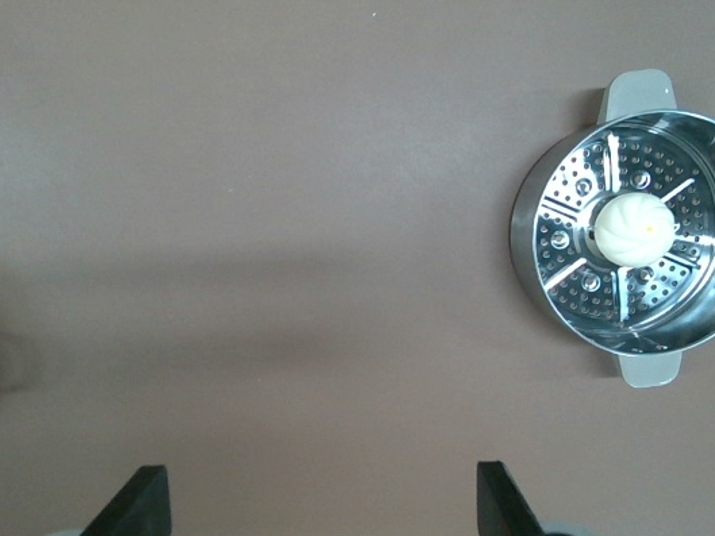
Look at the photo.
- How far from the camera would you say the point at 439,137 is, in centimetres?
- The point at 439,137 sits 55.6 centimetres from the camera.
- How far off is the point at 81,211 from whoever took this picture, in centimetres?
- From the viewpoint of this photo, the point at 81,211 is 57.0 centimetres away.
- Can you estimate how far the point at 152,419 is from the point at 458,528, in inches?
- The estimated distance from the point at 152,419 to the point at 458,528 is 15.2 inches.
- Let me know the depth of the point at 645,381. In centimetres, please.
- The point at 645,381 sits 51.9 centimetres from the camera.
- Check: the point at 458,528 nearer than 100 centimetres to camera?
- Yes.
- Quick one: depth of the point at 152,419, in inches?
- The estimated depth of the point at 152,419 from the camera is 23.7 inches.
